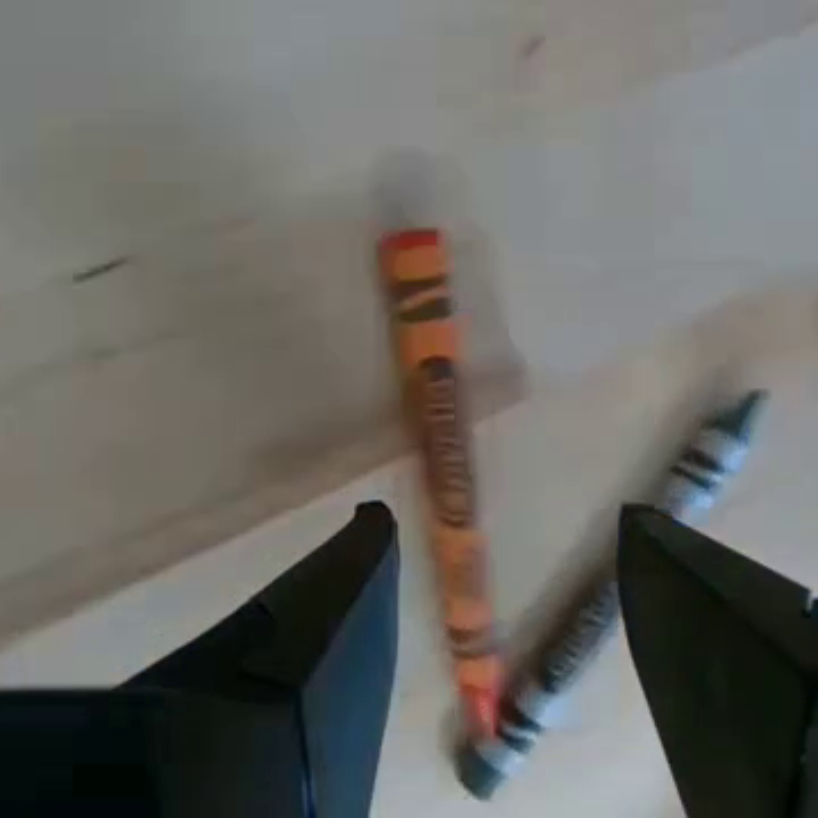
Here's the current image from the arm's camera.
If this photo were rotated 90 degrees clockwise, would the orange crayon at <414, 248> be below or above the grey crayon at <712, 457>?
above
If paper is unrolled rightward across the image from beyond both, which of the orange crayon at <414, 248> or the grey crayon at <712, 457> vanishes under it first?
the orange crayon
